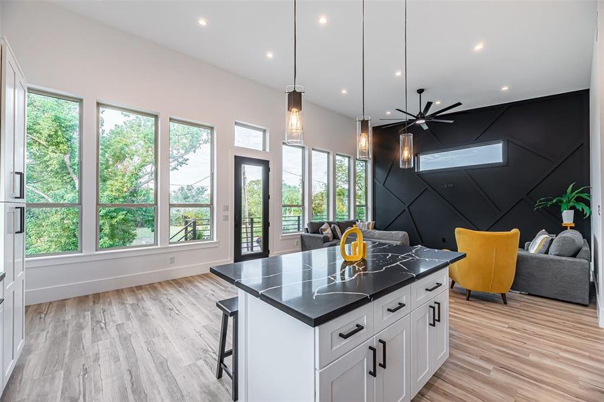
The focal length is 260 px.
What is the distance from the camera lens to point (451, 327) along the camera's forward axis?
2713mm

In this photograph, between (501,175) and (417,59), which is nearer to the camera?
(417,59)

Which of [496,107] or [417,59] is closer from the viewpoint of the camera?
[417,59]

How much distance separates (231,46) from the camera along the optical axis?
13.7ft

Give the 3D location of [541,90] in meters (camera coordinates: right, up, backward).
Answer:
(4.89, 2.25, -5.36)

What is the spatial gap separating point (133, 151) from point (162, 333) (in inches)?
113

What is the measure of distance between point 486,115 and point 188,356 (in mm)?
7572

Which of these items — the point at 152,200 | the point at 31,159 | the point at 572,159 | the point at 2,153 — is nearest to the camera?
the point at 2,153

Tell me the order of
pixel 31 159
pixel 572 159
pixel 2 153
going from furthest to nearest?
pixel 572 159 → pixel 31 159 → pixel 2 153

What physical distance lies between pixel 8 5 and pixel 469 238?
6.23m

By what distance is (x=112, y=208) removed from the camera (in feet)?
12.7

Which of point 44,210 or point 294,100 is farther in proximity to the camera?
point 44,210

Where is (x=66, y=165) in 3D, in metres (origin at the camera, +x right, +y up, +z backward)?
(-3.16, 0.48, -3.54)

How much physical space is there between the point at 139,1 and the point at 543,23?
205 inches

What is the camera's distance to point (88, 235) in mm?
3590

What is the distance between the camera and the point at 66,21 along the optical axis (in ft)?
11.3

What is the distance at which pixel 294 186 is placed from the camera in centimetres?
640

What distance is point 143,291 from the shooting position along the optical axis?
371 cm

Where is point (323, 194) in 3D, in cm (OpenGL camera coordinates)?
(57, 17, -707)

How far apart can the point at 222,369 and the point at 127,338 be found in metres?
1.16

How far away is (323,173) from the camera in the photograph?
7129mm

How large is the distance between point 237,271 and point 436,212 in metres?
6.71

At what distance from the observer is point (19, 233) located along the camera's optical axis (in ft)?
6.38
